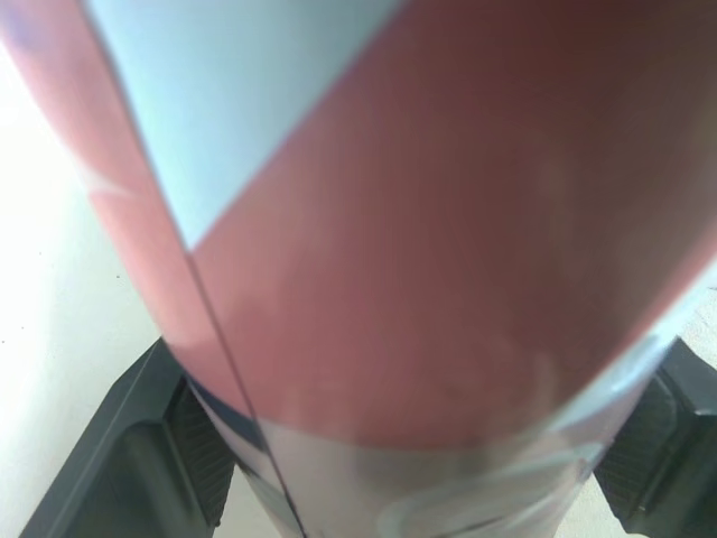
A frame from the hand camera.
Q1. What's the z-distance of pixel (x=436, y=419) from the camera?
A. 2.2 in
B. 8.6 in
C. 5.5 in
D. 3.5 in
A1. A

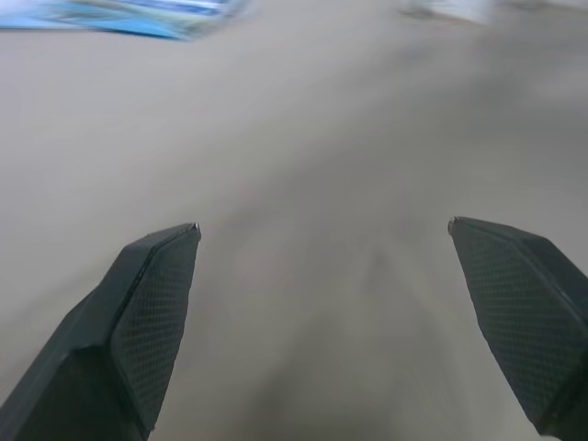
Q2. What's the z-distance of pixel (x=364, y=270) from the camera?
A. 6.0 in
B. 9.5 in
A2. A

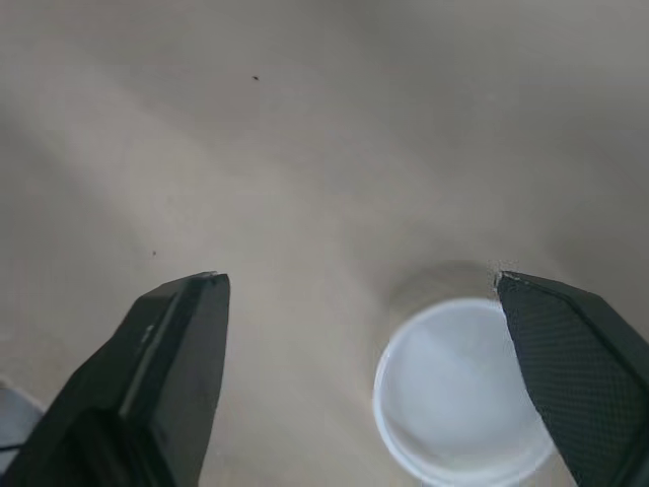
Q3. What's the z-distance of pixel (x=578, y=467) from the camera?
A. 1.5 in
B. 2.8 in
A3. B

